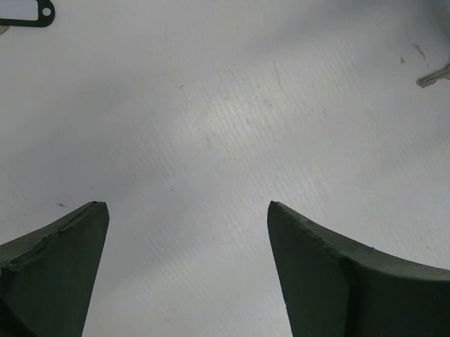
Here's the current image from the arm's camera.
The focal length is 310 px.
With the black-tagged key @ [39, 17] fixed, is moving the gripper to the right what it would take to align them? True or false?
False.

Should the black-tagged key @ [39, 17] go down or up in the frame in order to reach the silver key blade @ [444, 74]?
Down.

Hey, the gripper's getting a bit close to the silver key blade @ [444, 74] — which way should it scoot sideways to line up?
Right.

